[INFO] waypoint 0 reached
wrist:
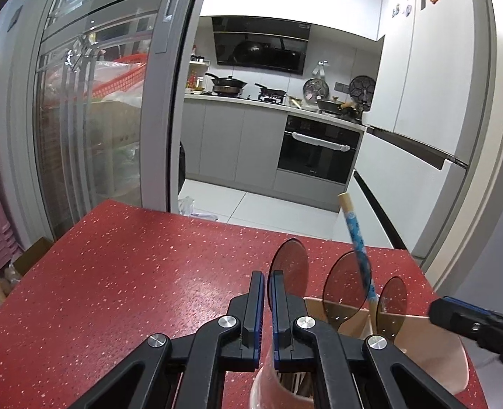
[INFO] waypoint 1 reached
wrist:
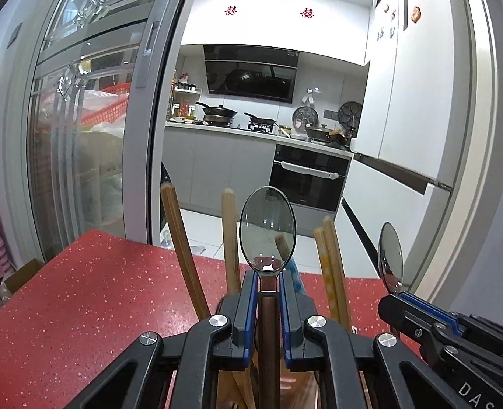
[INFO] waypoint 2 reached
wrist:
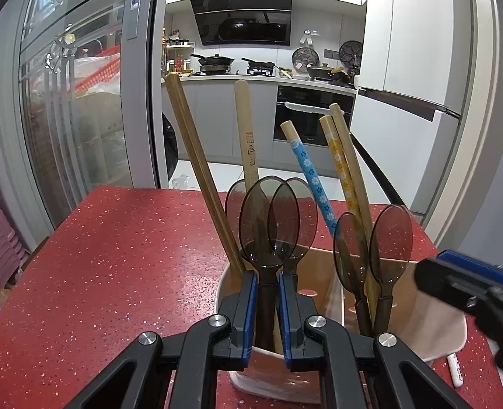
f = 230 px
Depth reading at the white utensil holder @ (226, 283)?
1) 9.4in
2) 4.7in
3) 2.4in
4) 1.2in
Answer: 2
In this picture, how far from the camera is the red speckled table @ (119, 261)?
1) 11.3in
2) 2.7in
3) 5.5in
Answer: 1
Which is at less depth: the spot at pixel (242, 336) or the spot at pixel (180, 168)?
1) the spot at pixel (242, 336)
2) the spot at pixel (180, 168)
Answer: 1
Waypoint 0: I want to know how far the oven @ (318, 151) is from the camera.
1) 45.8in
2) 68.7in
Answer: 2
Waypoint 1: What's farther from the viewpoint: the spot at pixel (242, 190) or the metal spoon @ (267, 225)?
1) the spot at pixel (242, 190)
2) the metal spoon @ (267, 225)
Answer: 1
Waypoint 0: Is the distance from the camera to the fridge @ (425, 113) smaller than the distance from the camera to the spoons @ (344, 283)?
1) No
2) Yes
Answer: 1
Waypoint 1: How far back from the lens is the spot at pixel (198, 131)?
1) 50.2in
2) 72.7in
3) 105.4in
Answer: 2
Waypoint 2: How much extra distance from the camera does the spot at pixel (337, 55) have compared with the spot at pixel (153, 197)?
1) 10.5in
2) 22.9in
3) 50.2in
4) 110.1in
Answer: 3
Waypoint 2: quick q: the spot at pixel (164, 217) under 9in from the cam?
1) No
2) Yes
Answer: 1
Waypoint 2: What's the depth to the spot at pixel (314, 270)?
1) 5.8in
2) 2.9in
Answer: 1
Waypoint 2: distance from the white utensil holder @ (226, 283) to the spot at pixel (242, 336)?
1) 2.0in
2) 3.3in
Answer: 1
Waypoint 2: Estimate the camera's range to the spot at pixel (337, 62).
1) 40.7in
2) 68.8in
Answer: 2
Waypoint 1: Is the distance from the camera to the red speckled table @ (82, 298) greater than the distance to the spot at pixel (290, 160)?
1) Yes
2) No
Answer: 2
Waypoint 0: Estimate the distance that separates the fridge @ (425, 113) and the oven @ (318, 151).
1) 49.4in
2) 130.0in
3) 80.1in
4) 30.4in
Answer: 1
